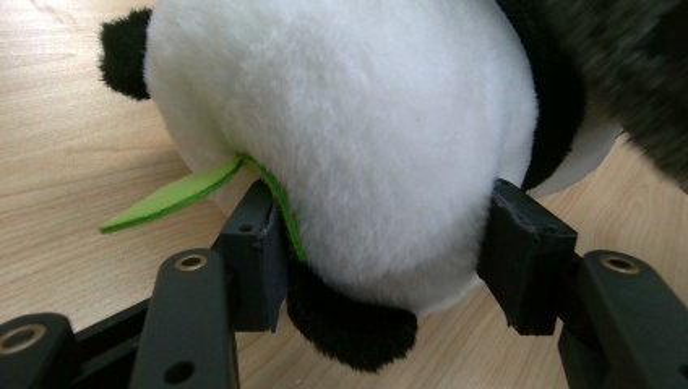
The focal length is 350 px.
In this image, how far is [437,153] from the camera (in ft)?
0.27

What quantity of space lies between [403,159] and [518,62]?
0.05 m

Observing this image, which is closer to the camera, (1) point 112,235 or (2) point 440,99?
(2) point 440,99

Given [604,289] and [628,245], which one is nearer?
[604,289]

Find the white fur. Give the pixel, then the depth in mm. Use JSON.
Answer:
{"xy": [349, 122], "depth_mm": 77}

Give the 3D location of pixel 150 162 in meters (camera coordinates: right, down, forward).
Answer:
(-0.087, -0.014, 0.157)

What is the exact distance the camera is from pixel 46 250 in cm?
12.2

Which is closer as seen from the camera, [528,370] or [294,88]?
[294,88]

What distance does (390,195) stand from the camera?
0.08 meters

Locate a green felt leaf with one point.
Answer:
(174, 195)

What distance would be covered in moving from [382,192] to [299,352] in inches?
3.41

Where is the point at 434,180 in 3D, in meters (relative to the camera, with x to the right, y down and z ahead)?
(0.020, -0.003, 0.080)

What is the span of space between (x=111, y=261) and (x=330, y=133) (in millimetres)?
103

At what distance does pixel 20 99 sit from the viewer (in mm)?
150

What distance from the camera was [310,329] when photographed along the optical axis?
85mm

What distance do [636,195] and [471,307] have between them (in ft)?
0.90

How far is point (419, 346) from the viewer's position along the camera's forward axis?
0.510 feet

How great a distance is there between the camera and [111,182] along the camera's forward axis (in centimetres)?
14.5

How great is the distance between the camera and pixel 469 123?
0.273ft
